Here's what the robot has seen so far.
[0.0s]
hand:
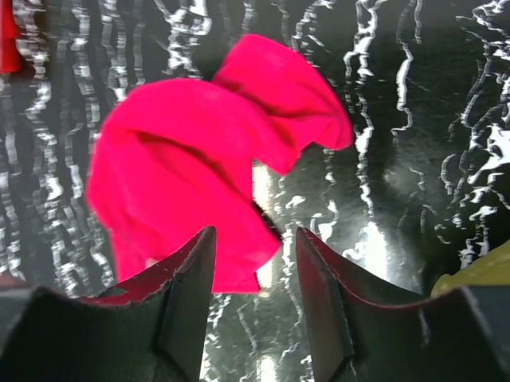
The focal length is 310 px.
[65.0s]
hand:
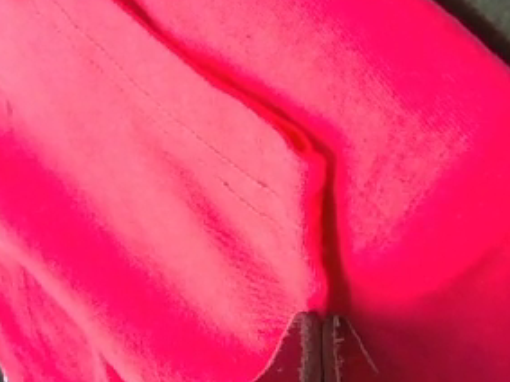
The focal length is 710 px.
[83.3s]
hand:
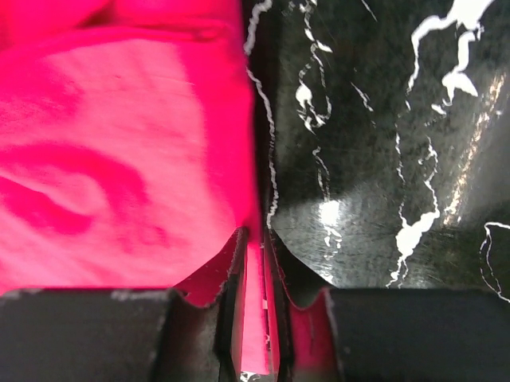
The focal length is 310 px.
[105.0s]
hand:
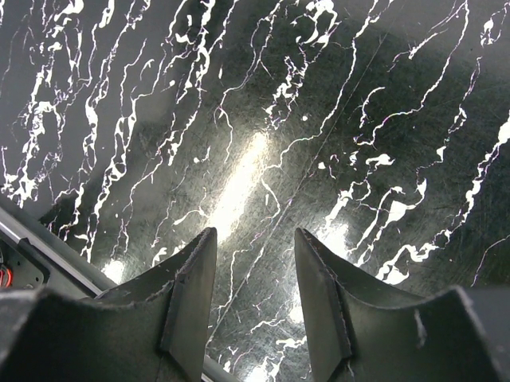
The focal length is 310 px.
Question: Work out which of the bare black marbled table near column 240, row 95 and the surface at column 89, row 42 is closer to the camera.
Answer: The bare black marbled table near column 240, row 95

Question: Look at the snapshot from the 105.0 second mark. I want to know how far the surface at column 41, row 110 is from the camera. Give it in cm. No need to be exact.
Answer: 41 cm

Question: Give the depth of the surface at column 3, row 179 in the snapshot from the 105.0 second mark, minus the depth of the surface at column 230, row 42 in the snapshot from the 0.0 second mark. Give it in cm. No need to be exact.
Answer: 9 cm

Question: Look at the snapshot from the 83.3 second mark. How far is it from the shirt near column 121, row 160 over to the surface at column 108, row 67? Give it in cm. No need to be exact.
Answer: 4 cm

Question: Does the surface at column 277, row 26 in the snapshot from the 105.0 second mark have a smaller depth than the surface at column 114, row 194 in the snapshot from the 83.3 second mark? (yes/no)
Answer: No

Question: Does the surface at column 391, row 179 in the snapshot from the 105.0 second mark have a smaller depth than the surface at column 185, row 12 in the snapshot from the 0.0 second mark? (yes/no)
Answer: Yes

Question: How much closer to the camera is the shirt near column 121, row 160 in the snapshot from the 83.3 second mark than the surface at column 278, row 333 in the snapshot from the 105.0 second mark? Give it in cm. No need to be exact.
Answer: 18 cm

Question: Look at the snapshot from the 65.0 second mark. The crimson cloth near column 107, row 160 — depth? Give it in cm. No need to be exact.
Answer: 19 cm

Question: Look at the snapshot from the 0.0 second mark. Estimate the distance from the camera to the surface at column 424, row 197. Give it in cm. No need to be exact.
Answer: 32 cm

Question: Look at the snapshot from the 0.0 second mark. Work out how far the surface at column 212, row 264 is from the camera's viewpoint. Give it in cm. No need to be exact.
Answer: 14 cm

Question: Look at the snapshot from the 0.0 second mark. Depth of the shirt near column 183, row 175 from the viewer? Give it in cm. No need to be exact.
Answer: 37 cm

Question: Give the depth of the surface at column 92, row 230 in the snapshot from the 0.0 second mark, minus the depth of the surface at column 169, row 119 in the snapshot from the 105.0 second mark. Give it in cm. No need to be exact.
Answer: 14 cm

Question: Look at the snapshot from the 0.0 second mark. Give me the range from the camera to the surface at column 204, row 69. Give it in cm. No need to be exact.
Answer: 38 cm

